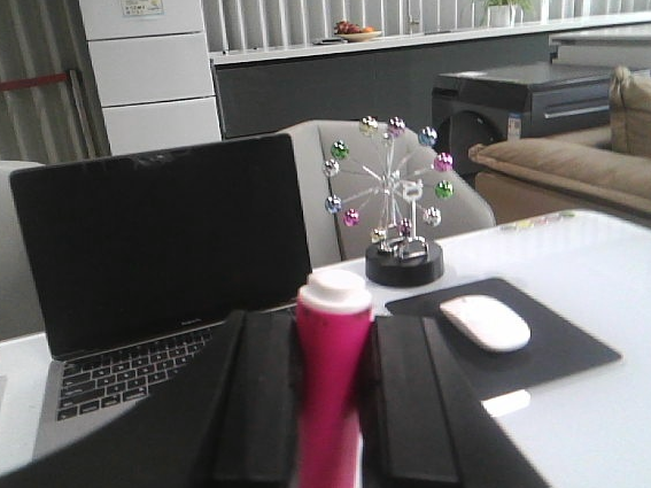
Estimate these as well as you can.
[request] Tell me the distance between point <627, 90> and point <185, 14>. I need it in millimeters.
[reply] about 2082 millimeters
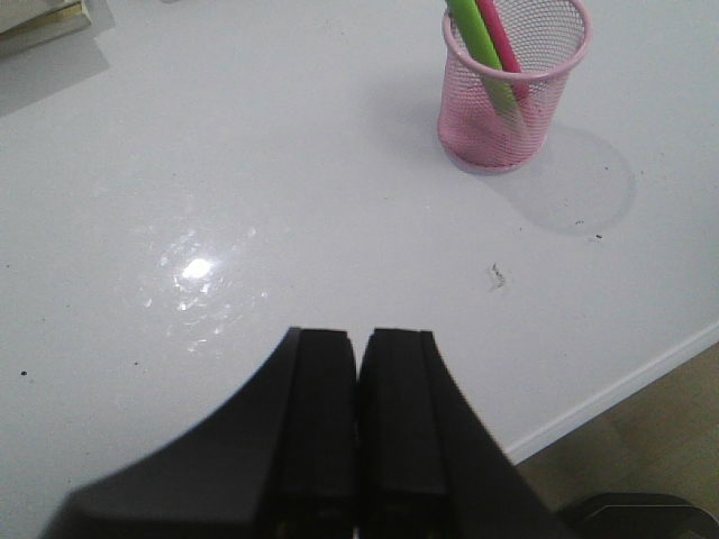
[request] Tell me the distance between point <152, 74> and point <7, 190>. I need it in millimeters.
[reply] about 145 millimeters
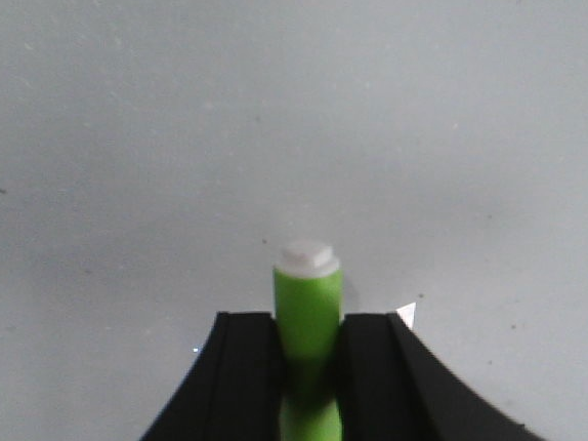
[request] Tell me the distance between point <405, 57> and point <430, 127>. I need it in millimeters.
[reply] about 20 millimeters
